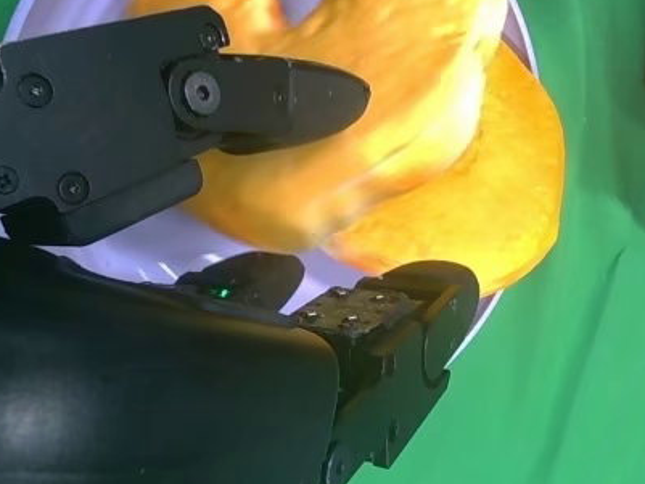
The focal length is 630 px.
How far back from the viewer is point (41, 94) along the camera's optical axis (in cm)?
10.1

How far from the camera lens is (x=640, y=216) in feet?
1.045

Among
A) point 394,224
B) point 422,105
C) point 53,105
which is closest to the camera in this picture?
point 53,105

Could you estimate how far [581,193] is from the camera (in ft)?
0.966

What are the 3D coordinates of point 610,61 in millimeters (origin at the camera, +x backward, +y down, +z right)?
(-285, -85, 136)

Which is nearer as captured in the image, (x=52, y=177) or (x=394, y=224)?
(x=52, y=177)

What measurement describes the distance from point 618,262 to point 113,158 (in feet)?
0.925

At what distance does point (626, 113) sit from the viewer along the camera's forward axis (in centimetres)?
29.7

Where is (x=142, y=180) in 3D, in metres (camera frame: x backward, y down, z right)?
(-0.118, -0.012, -0.034)

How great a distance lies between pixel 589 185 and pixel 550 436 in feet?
0.428

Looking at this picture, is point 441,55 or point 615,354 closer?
point 441,55

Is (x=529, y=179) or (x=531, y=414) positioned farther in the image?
(x=531, y=414)

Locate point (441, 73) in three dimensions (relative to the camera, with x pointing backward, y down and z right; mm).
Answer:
(-147, -41, 29)

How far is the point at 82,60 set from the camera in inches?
4.10

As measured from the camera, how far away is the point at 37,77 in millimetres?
100

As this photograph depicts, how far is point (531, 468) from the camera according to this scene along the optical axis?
32.2 cm

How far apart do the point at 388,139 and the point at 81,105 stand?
0.232 ft

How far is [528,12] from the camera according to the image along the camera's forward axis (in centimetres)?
25.8

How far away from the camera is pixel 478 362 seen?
290 mm

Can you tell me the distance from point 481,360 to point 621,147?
0.126 metres

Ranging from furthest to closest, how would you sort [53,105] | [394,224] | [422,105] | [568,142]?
[568,142], [394,224], [422,105], [53,105]

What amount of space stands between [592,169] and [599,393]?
0.405ft
